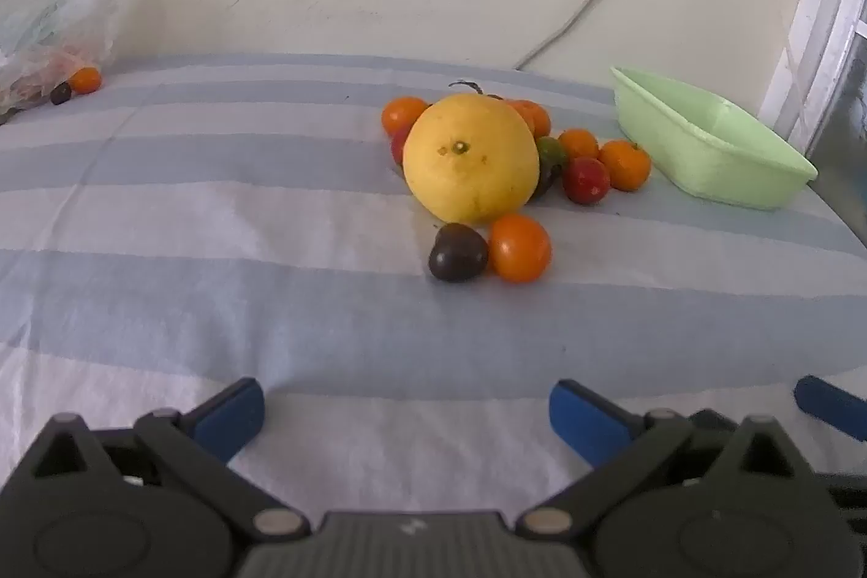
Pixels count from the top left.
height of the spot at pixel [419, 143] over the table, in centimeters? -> 4.3 centimetres
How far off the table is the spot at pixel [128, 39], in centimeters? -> 3.0 centimetres
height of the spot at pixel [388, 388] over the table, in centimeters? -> 0.0 centimetres
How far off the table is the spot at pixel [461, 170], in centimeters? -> 4.0 centimetres
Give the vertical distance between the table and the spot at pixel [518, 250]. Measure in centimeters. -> 2.1 centimetres
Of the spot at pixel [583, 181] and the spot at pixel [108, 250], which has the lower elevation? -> The spot at pixel [108, 250]
